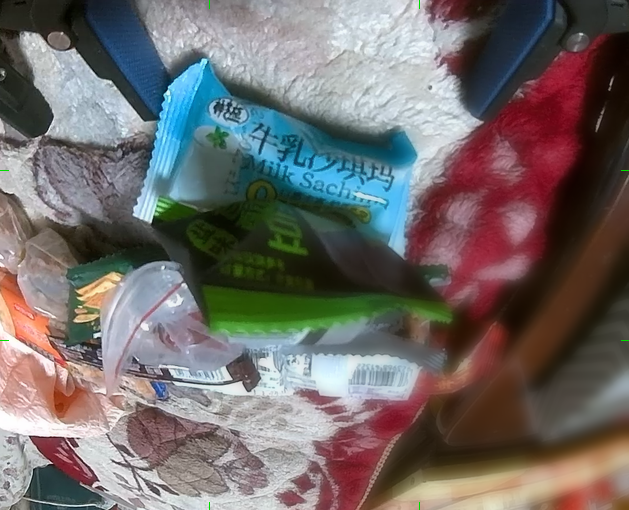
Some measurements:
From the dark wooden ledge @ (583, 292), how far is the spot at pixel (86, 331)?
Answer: The dark wooden ledge @ (583, 292) and the spot at pixel (86, 331) sit about 248 mm from each other.
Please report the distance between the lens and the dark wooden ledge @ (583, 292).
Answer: The range from the camera to the dark wooden ledge @ (583, 292) is 132 mm.
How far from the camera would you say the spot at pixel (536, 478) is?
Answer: The distance between the lens and the spot at pixel (536, 478) is 426 mm.
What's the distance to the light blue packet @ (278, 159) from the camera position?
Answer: The z-distance from the camera to the light blue packet @ (278, 159) is 83 mm.
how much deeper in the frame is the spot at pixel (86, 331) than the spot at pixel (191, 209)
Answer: The depth of the spot at pixel (86, 331) exceeds that of the spot at pixel (191, 209) by 67 mm.
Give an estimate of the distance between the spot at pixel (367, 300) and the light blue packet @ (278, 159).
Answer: distance from the spot at pixel (367, 300) to the light blue packet @ (278, 159) is roughly 41 mm
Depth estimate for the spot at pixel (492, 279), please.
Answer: Measured from the camera, the spot at pixel (492, 279) is 153 mm away.
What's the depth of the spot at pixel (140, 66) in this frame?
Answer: The camera is separated from the spot at pixel (140, 66) by 79 mm.
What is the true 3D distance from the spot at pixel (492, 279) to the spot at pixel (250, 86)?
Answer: The distance from the spot at pixel (492, 279) to the spot at pixel (250, 86) is 135 mm.
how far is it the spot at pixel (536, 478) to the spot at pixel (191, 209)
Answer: The distance from the spot at pixel (536, 478) to the spot at pixel (191, 209) is 670 mm.
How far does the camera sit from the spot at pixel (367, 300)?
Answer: The distance from the camera to the spot at pixel (367, 300) is 64 mm.
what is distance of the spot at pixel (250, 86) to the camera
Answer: The camera is separated from the spot at pixel (250, 86) by 97 mm.
